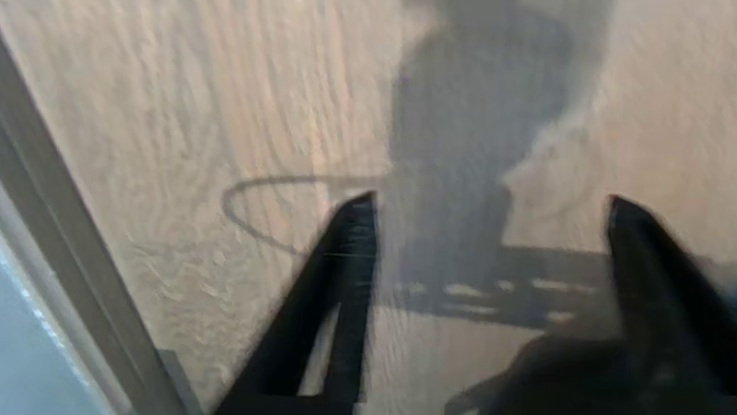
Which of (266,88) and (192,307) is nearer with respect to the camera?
(266,88)

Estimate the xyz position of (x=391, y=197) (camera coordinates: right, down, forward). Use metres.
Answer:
(0.018, -0.007, 0.455)

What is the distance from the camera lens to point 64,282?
18.31 inches

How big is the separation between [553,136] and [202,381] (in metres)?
0.433

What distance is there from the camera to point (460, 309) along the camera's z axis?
0.529 metres

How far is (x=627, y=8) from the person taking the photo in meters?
0.348

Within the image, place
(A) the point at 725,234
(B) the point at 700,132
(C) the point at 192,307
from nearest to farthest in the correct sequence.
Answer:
(B) the point at 700,132 → (A) the point at 725,234 → (C) the point at 192,307

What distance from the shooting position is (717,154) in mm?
403

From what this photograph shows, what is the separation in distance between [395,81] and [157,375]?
395 millimetres

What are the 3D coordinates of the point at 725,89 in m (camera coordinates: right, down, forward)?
(0.233, -0.077, 0.373)

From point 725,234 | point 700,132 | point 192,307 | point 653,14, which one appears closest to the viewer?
point 653,14

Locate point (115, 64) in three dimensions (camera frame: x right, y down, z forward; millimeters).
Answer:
(-156, -88, 403)

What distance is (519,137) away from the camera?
0.412 meters

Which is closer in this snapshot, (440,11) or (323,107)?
(440,11)

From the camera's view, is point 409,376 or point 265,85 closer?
point 265,85

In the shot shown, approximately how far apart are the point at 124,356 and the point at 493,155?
369 mm

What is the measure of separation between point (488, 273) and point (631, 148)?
157mm

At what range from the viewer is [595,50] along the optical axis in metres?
0.366

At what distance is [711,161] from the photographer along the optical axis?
1.340 feet

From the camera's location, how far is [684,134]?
1.302ft

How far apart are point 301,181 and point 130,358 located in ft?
0.816

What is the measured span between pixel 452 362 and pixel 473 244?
158 millimetres

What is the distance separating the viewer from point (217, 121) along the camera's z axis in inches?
16.72
